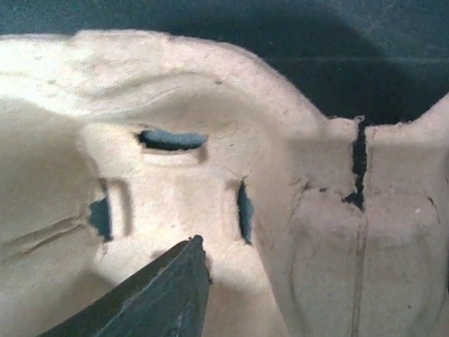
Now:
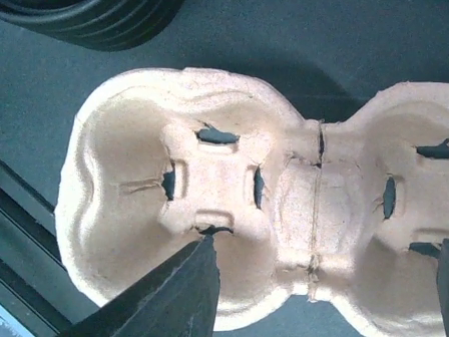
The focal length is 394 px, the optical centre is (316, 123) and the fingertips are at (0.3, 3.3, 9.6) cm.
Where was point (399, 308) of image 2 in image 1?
out of view
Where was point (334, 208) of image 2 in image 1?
[392, 283]
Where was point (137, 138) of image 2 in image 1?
[31, 157]
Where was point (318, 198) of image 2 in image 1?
[362, 268]
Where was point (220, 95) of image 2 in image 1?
[159, 83]
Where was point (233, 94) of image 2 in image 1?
[182, 80]
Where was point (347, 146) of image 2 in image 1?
[410, 163]
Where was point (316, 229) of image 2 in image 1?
[358, 318]
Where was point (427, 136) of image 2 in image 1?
out of view
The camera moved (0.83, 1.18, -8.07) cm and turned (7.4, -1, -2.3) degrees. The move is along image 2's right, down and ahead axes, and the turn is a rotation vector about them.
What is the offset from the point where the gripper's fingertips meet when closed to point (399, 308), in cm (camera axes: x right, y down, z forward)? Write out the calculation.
Match in image 1: out of view, so can't triangulate
Estimated depth ≈ 15.9 cm
Right of the camera = (x - centre x) * depth / focal length = (399 - 316) * 15.9 / 394 = 3.3 cm
Down from the camera = (y - centre y) * depth / focal length = (308 - 123) * 15.9 / 394 = 7.5 cm
From the fingertips = (right, down, depth) - fingertips = (3.3, 7.5, 15.9) - (0.3, 3.3, 9.6) = (3.0, 4.2, 6.3) cm
Is that point where the fingertips would close? no
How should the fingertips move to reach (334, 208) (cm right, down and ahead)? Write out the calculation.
Match in image 1: (392, 283)
Lens distortion: small
Without the rotation = (392, 283) rotated by (-7.4, 1, 2.3) degrees = (396, 350)
Parallax in y = 350 - 208 = 142 px
Pixels from centre = 350 - 123 = 227 px
Depth = (focal length * move down - pixels from centre * move ahead) / parallax = (394 * 1.18 - 227 * (-8.07)) / 142 = (464.92 - (-1831.89)) / 142 = 2296.81 / 142 = 16.2 cm
Right of the camera = (x - centre x) * depth / focal length = (334 - 316) * 16.2 / 394 = 0.7 cm
Down from the camera = (y - centre y) * depth / focal length = (208 - 123) * 16.2 / 394 = 3.5 cm
From the fingertips = (right, down, depth) - fingertips = (0.7, 3.5, 16.2) - (0.3, 3.3, 9.6) = (0.4, 0.2, 6.6) cm
Is that point where the fingertips would close? no
